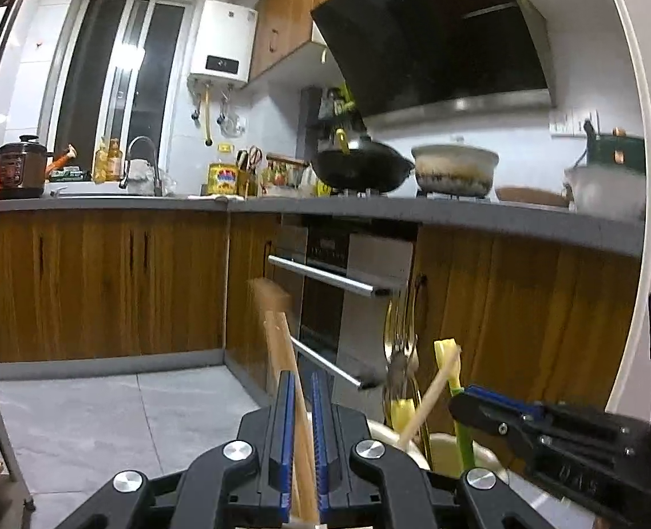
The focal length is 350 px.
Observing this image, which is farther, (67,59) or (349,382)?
(67,59)

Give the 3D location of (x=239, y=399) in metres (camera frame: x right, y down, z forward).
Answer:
(-0.342, 0.541, 1.315)

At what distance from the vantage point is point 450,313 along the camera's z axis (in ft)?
1.911

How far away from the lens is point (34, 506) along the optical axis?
0.496 metres

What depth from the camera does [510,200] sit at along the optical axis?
618mm

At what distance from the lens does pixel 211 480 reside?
0.063 metres

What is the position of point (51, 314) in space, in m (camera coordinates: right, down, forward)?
(-1.113, 0.179, 1.108)

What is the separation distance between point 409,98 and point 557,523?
137.2cm

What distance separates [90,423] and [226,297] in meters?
0.826

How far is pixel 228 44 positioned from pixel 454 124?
54.05 inches

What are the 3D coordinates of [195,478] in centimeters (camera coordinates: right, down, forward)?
(-2.8, 4.7, 6.3)

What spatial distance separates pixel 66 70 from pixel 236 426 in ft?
7.101

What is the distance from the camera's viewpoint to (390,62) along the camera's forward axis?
119.0 cm

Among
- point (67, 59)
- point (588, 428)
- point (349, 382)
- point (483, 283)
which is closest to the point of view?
point (588, 428)

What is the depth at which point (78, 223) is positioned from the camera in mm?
1138

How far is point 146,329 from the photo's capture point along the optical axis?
1364 millimetres

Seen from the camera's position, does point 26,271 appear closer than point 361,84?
Yes

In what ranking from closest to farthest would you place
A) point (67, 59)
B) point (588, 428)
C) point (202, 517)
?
point (202, 517)
point (588, 428)
point (67, 59)

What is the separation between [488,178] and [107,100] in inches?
79.78

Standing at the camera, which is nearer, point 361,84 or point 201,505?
point 201,505

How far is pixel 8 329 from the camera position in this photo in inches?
39.08

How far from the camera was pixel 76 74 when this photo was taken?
148.5cm

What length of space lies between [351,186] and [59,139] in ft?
5.615
